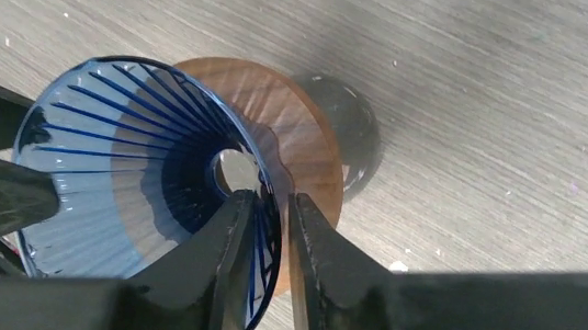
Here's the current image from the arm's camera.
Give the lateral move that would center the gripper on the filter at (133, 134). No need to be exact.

It's 50 mm to the left.

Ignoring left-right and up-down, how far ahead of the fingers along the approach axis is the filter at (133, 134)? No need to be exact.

About 33 mm along the axis.

